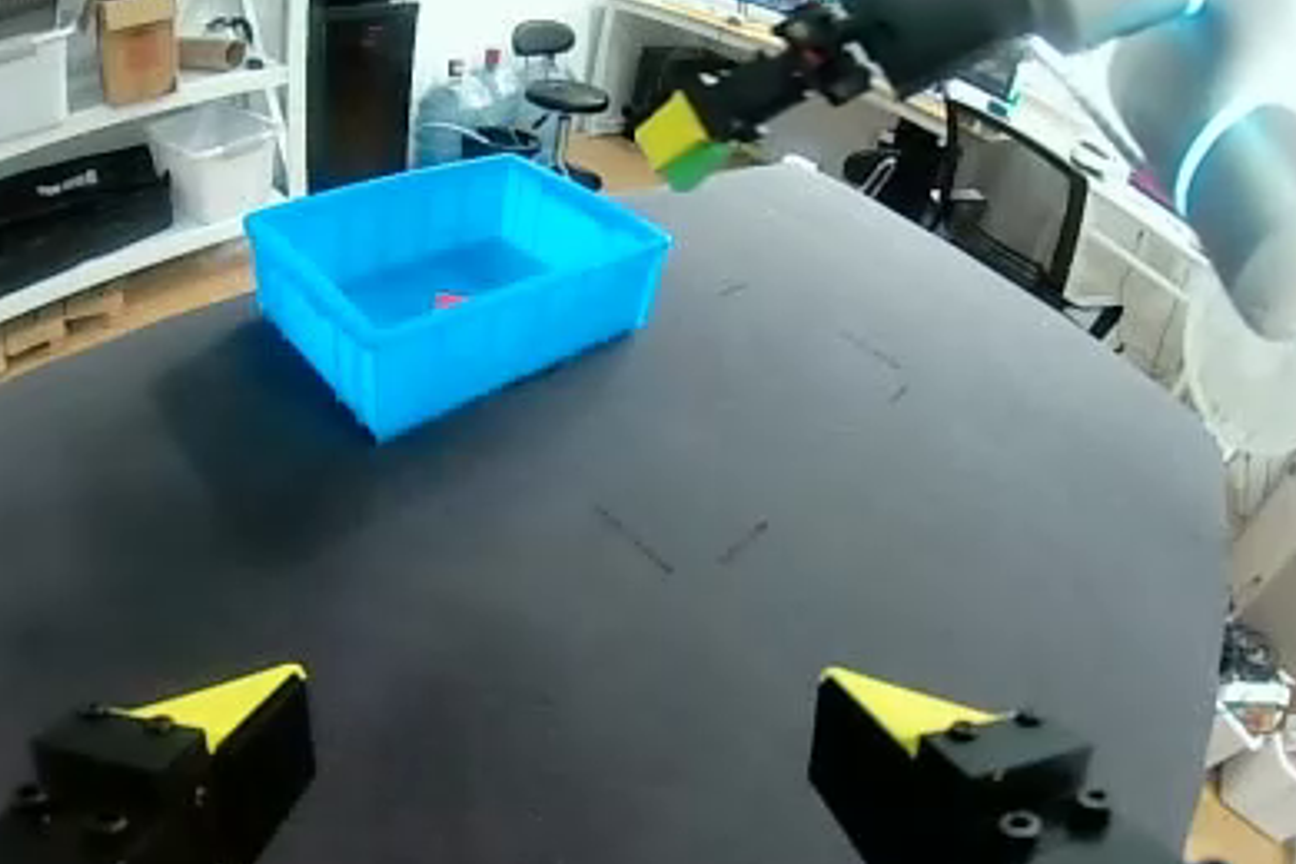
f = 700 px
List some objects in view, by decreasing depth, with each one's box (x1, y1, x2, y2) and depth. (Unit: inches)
- black office chair: [512, 20, 611, 189]; 88.2 in
- computer monitor: [954, 43, 1024, 106]; 79.1 in
- black office chair: [934, 100, 1123, 339]; 64.9 in
- clear plastic container: [150, 103, 279, 226]; 62.0 in
- blue plastic bin: [246, 156, 671, 439]; 18.5 in

